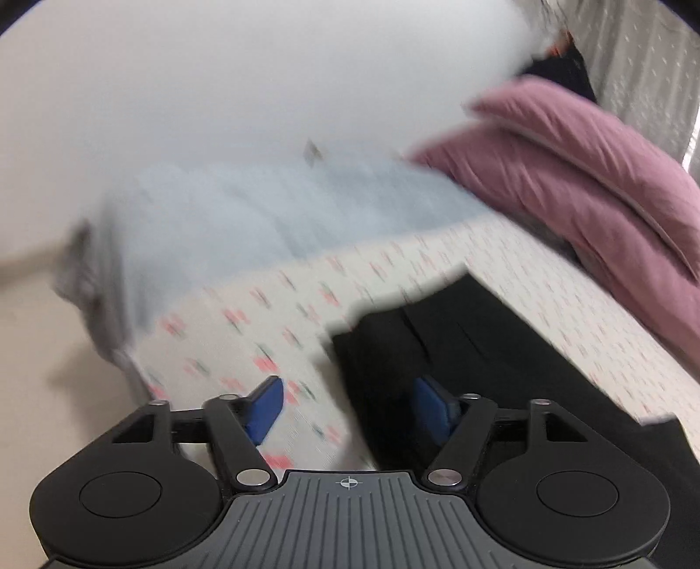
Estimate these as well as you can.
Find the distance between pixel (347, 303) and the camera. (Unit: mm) 263mm.
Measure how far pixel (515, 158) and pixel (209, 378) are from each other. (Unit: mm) 700mm.
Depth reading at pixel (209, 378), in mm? 172mm.
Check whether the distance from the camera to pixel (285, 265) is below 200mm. No.
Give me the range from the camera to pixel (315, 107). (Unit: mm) 1025mm.
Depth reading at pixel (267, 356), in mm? 199mm.
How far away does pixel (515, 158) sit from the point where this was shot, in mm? 590mm.
